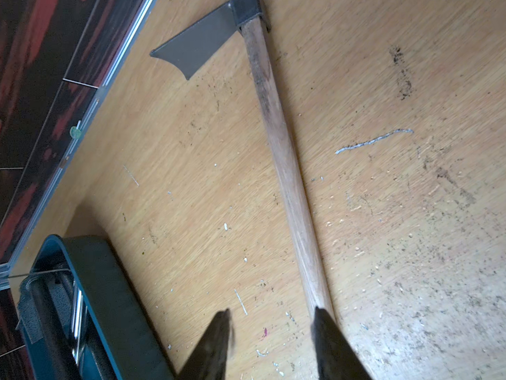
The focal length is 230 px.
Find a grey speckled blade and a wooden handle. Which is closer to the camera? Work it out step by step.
Grey speckled blade: pixel (190, 48), depth ≈ 26.8 cm
Wooden handle: pixel (314, 284), depth ≈ 22.0 cm
Comparison: 22.0 < 26.8
Answer: wooden handle
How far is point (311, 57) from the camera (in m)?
0.232
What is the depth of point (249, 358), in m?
0.277
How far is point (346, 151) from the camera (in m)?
0.219
